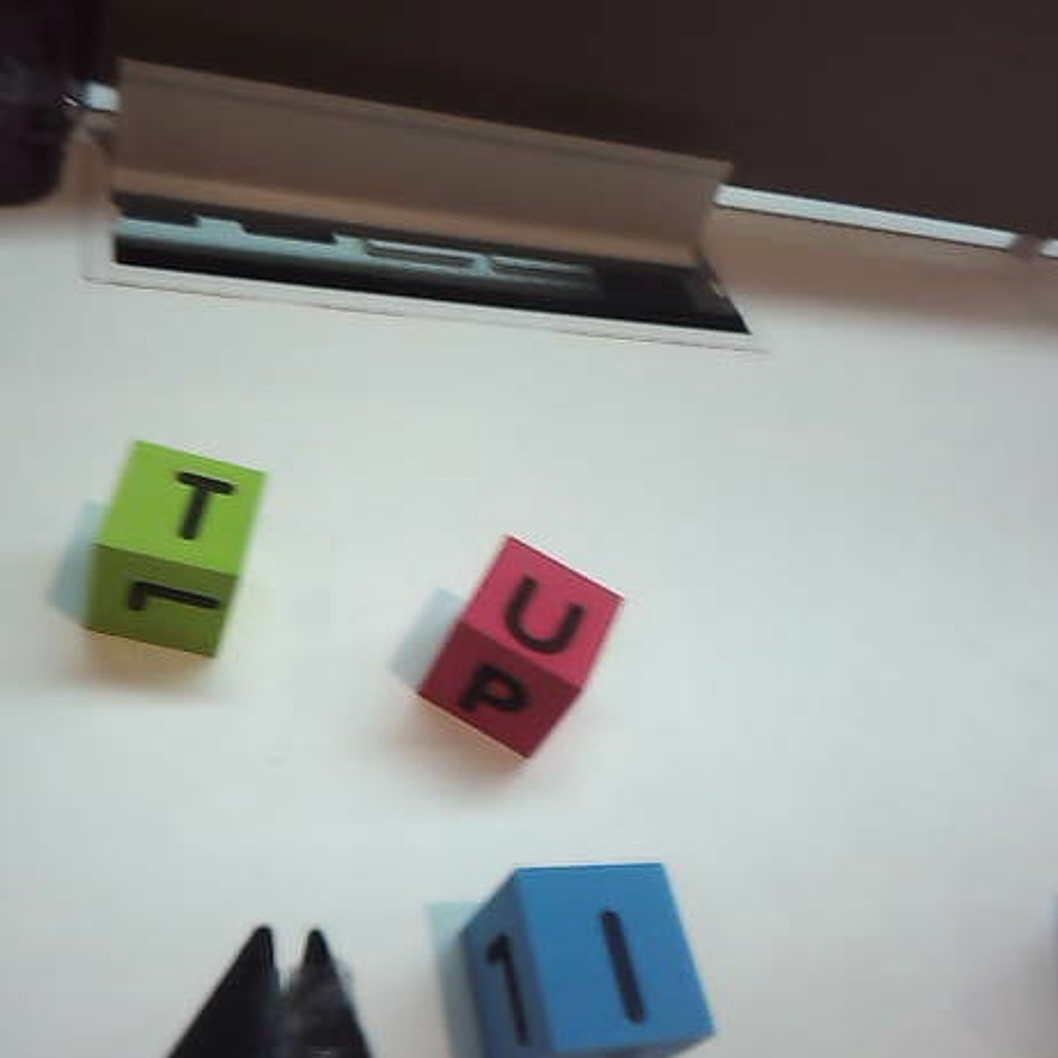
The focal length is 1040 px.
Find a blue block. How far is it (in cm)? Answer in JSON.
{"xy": [579, 976], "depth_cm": 29.2}
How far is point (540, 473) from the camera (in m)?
0.500
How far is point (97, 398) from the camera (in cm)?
45.3
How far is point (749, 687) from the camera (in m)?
0.448
